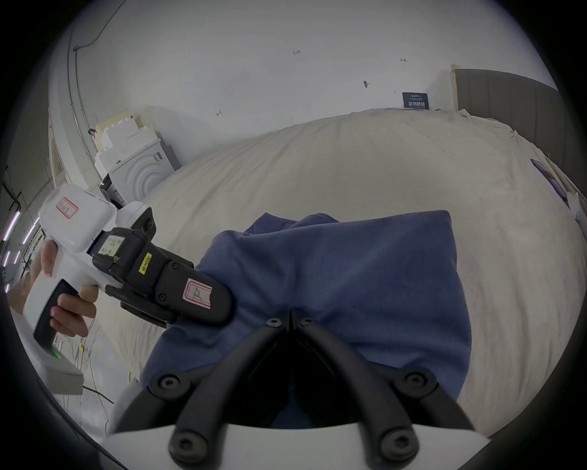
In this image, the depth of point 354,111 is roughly 83.0 centimetres.
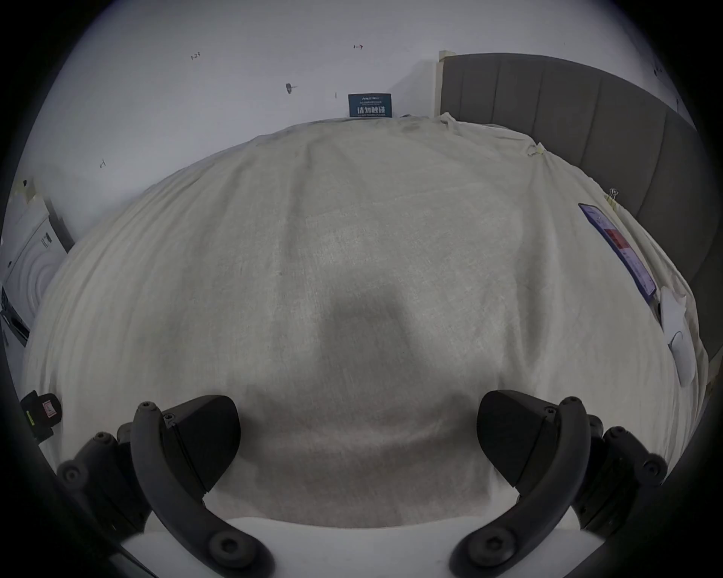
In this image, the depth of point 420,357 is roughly 8.9 centimetres.
